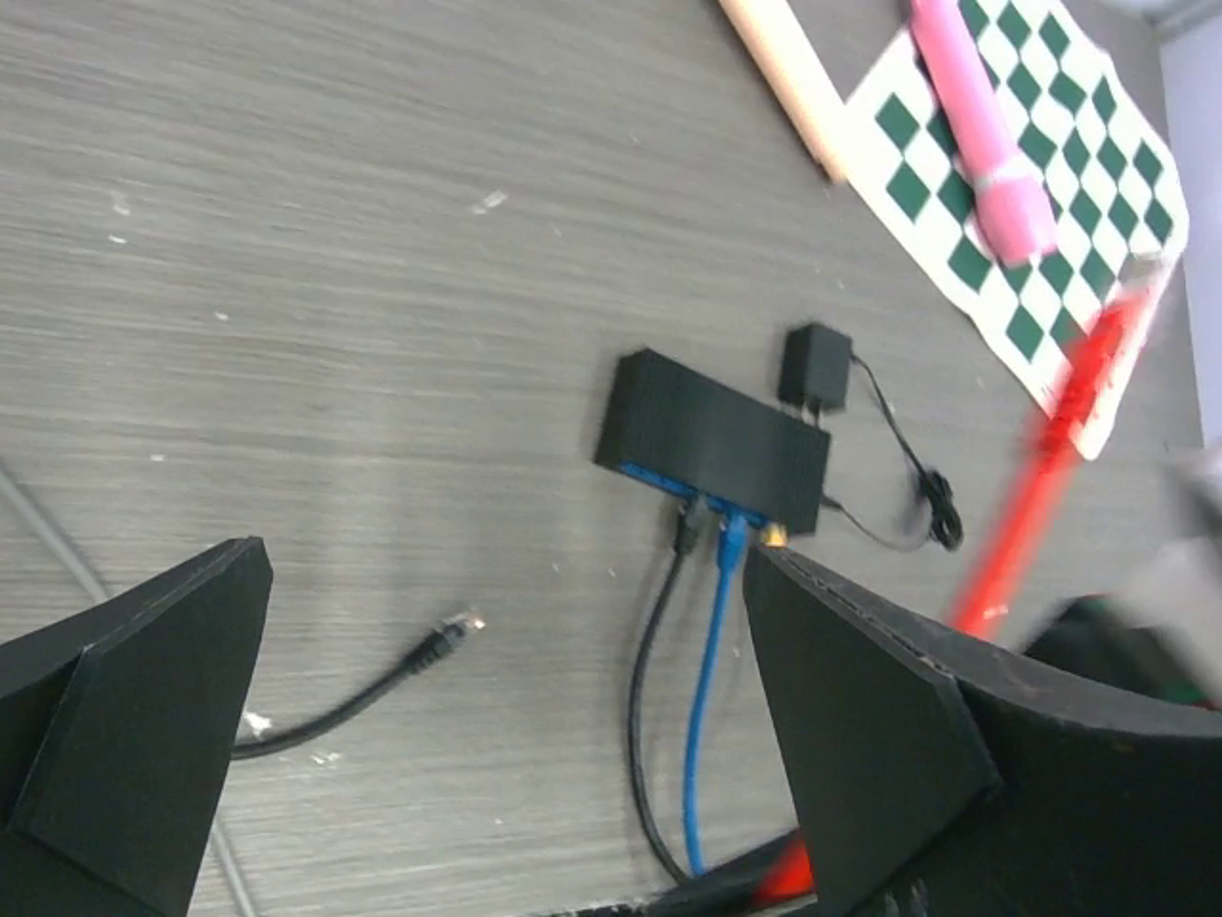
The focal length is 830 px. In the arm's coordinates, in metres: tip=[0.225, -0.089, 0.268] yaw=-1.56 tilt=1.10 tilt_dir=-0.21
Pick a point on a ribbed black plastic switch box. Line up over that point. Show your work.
Ribbed black plastic switch box: pixel (690, 438)
Going straight down, the gripper lands at: (285, 592)
Error right in the picture ≈ 0.209 m
Error up in the picture ≈ 0.085 m
Picture right, in the arm's axes = (cos(yaw), sin(yaw)) = (cos(-1.56), sin(-1.56)) = (0.011, -1.000)
Picture up, in the arm's axes = (-sin(yaw), cos(yaw)) = (1.000, 0.011)
Move = error right × picture right + error up × picture up = 0.209 × (0.011, -1.000) + 0.085 × (1.000, 0.011) = (0.087, -0.208) m
Goal = tip + move = (0.225, -0.089) + (0.087, -0.208) = (0.312, -0.297) m
Length of the move = √(0.087² + (-0.208)²) = 0.225 m
Lined up before moving (within 0.02 m)? 0.225 ≥ 0.02, so no
